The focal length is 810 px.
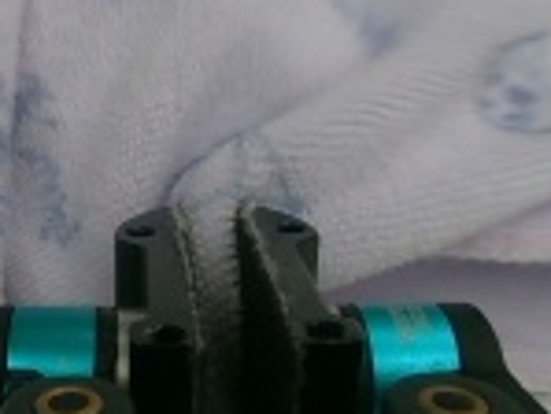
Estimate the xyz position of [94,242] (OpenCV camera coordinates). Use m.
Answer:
(-0.026, 0.005, 0.114)

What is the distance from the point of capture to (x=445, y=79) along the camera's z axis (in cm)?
12.1

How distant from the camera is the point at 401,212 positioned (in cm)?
10.7

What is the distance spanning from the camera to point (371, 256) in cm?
10.7

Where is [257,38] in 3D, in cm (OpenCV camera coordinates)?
(-0.3, -2.5, 12.5)

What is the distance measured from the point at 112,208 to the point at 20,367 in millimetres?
40

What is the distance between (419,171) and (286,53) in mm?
30

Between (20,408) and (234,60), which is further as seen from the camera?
(234,60)

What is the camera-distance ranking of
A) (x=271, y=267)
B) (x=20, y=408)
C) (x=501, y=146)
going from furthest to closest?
(x=501, y=146)
(x=271, y=267)
(x=20, y=408)

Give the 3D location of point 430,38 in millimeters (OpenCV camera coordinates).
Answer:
(22, -25, 128)

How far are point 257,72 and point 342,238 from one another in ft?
0.101

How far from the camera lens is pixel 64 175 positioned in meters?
0.117

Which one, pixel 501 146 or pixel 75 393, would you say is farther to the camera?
pixel 501 146

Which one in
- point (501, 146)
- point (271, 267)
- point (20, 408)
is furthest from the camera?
point (501, 146)

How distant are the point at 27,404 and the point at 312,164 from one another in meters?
0.058

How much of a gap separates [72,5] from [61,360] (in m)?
0.071

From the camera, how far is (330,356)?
0.076m

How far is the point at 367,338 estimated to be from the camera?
0.271ft

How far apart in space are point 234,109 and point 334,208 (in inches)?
0.89

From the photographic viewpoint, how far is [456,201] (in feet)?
0.352

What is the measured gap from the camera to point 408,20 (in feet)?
0.432

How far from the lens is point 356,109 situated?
0.117 metres
